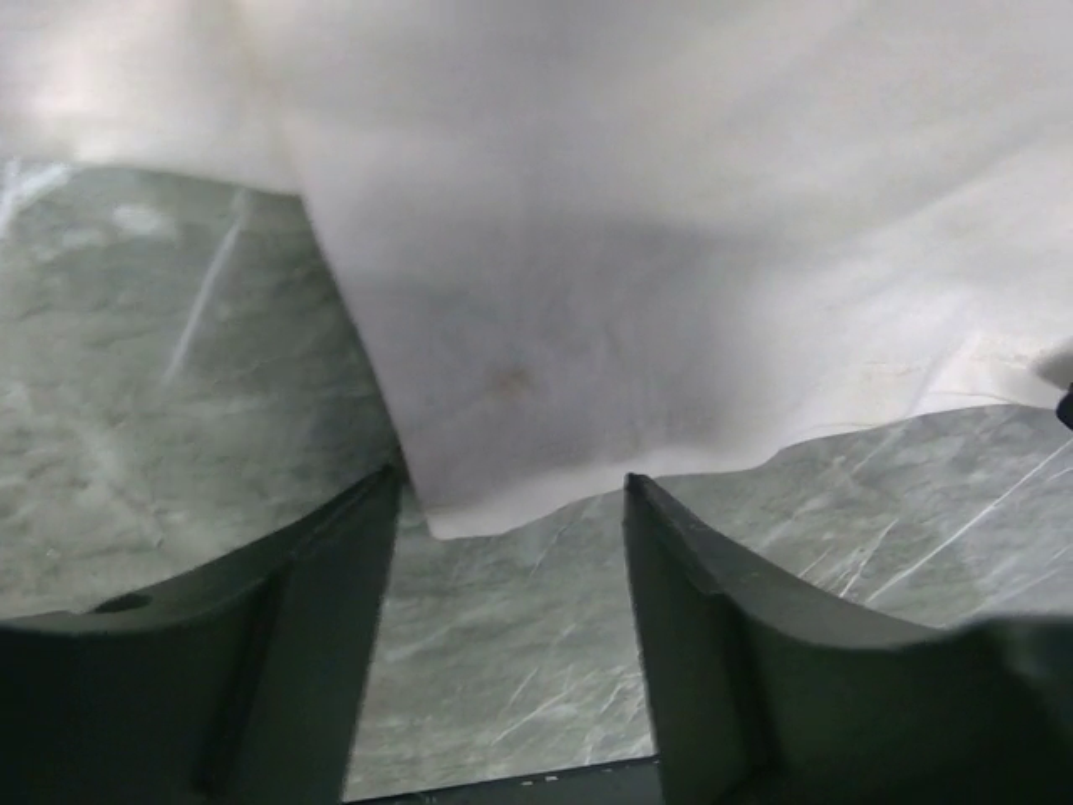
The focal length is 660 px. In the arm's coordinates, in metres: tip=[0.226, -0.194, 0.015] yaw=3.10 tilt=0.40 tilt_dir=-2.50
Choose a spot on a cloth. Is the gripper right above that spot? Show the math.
Cloth: at (634, 235)
Where the gripper would land: (498, 460)
Error right in the picture: about 0.028 m
Error up in the picture: about 0.054 m
Picture right, in the arm's axes = (cos(yaw), sin(yaw)) = (cos(3.10), sin(3.10)) = (-0.999, 0.042)
Picture up, in the arm's axes = (-sin(yaw), cos(yaw)) = (-0.042, -0.999)
Move = error right * picture right + error up * picture up = 0.028 * (-0.999, 0.042) + 0.054 * (-0.042, -0.999) = (-0.030, -0.053) m
New position = tip + move = (0.226, -0.194) + (-0.030, -0.053) = (0.196, -0.247) m
Distance to move = sqrt((-0.030)^2 + (-0.053)^2) = 0.061 m
Lined up (within 0.02 m)? 0.061 >= 0.02, so no
